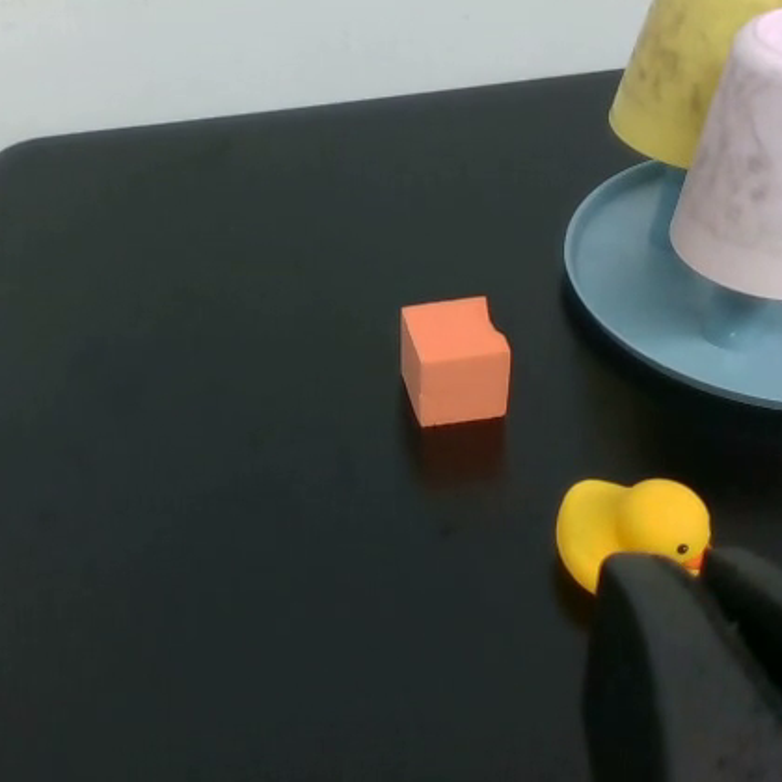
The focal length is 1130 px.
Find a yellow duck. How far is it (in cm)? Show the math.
Location: (658, 516)
Edge pixels: (557, 541), (709, 514)
Span in the image = √((709 - 557)² + (541 - 514)²) = 154 px
Real span ≈ 5.4 cm
Distance = focal length · real span / span in the image = 1130 · 5.4 / 154 = 39.6 cm
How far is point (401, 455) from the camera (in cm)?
47.7
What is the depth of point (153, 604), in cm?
42.6
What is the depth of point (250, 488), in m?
0.468
